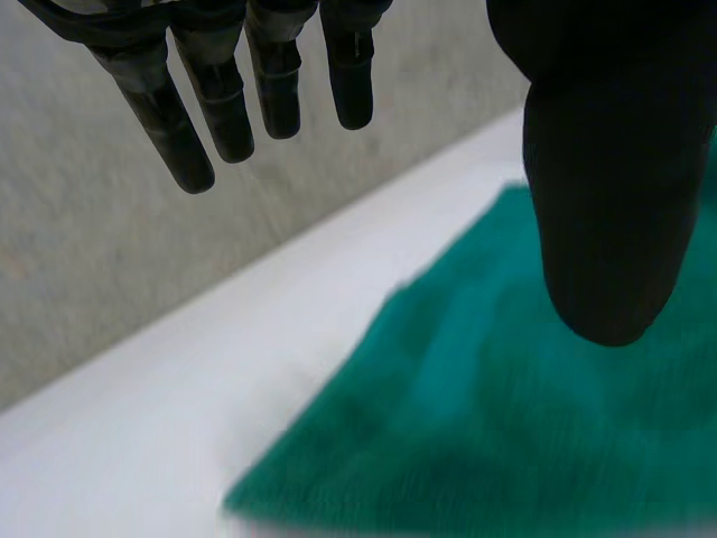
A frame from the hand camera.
Could you estimate how far the spot at pixel column 472, row 294 is from the camera? 12.4 inches.
The spot at pixel column 374, row 177 — depth? 29.5 inches.
What's the distance from my viewpoint to the spot at pixel column 18, row 72? 19.7 inches.
Give me the range from the camera to the spot at pixel column 185, row 259. 24.4 inches.
The spot at pixel column 203, row 139 — depth? 23.9 inches.
Looking at this photo, would you say the spot at pixel column 78, row 225 is nearer to the camera than the spot at pixel column 211, row 465? Yes or no? No.
